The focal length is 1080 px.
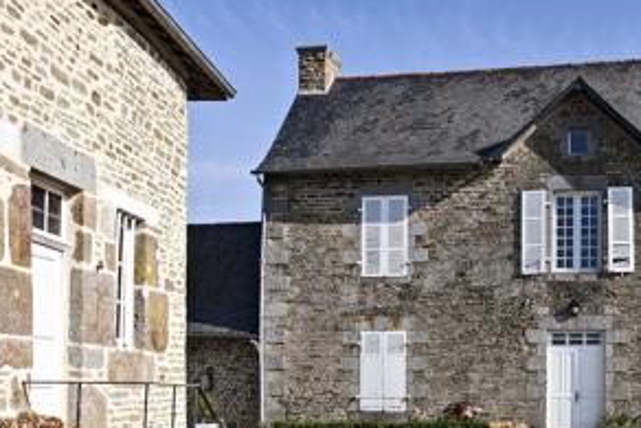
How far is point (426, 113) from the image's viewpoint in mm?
20134

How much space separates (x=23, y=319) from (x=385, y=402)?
11770mm

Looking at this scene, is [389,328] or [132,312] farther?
[389,328]

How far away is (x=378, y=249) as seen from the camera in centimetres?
1879

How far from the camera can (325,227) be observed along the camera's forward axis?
754 inches

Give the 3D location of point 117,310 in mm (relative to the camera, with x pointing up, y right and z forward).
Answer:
(-830, -1723, 9431)

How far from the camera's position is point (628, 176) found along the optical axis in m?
17.8

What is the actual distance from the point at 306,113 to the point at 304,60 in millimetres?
1264

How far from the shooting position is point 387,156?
1899cm

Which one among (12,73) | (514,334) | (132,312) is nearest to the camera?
(12,73)

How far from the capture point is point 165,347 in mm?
10260

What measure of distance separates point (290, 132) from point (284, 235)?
2142 millimetres

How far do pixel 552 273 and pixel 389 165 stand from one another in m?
3.37

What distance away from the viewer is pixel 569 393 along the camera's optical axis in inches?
698

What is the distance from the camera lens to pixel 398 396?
18.3m

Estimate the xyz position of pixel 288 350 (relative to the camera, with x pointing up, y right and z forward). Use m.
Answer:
(-2.41, -0.55, 19.12)

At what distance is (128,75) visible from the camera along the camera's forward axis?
948 cm

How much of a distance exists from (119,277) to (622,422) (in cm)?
1049

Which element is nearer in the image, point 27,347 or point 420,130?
point 27,347

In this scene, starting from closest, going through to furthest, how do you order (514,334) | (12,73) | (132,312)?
(12,73), (132,312), (514,334)

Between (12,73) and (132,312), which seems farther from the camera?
(132,312)

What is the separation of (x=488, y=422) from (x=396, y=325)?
2335mm

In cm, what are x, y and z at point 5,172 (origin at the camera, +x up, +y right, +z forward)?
(27, -202, 722)
